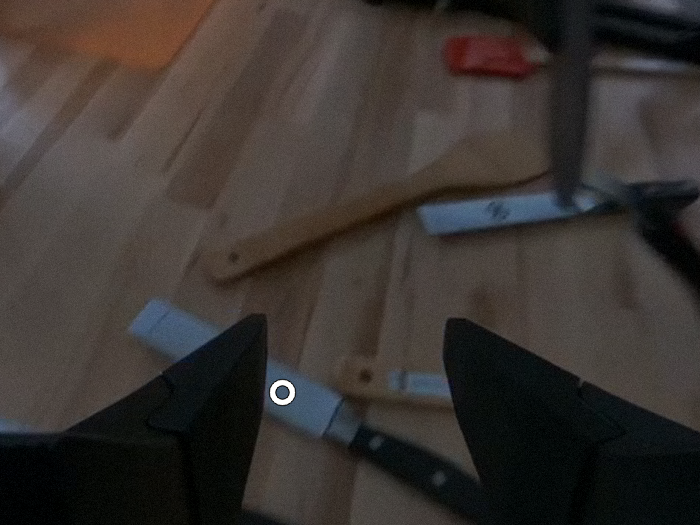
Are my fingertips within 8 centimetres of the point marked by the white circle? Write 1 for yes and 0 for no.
0
